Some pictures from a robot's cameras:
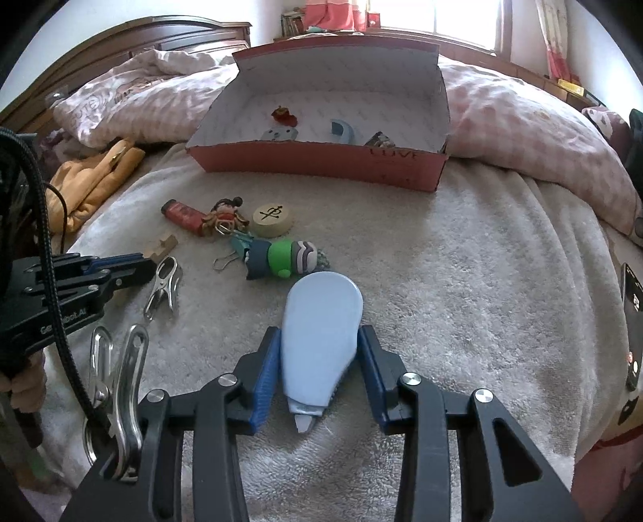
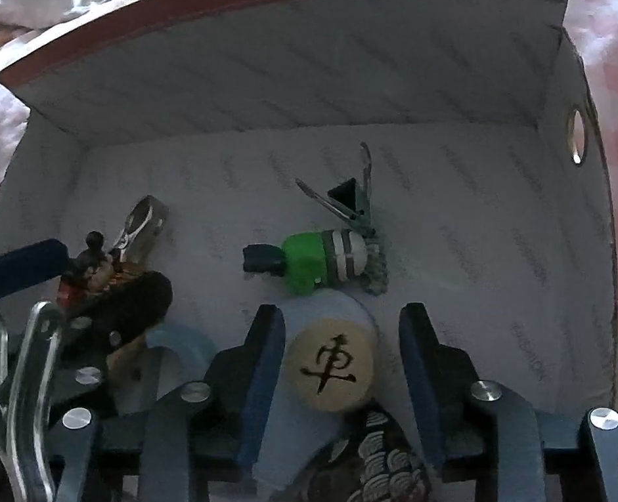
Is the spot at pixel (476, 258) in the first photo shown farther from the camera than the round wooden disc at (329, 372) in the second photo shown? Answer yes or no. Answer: yes
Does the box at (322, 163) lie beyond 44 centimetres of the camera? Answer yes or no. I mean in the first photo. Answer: no
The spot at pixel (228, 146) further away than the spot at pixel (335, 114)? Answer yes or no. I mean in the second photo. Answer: yes
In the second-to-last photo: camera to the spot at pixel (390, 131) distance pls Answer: about 24.0 centimetres
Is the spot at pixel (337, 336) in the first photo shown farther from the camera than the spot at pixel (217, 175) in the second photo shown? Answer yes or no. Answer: no
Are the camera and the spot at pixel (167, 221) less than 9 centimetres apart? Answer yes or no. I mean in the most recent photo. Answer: no
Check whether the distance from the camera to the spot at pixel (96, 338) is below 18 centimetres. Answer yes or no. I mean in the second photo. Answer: yes
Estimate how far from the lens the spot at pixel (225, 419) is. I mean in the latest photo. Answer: about 7.7 centimetres
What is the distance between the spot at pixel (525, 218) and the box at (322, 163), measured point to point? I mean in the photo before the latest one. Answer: about 20.5 centimetres
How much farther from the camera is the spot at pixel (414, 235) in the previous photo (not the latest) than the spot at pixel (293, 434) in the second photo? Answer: 4.1 centimetres
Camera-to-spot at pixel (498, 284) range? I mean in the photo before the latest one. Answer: about 14.1 centimetres
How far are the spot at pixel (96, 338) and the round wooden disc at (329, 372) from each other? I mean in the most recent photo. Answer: about 7.4 centimetres
